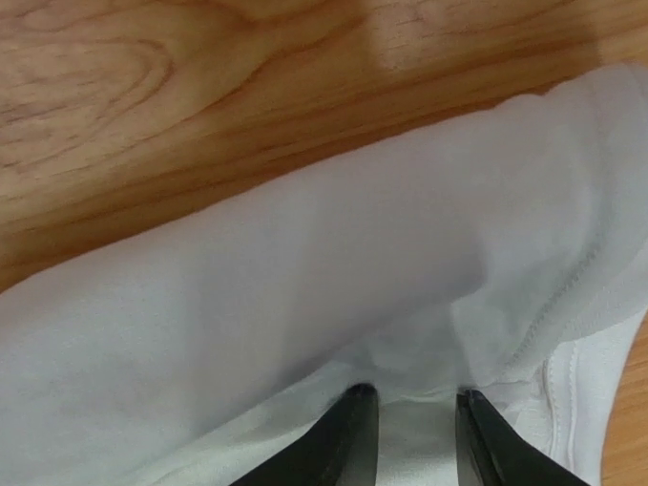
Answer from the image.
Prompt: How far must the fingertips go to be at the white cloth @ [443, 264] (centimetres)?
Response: 4.4

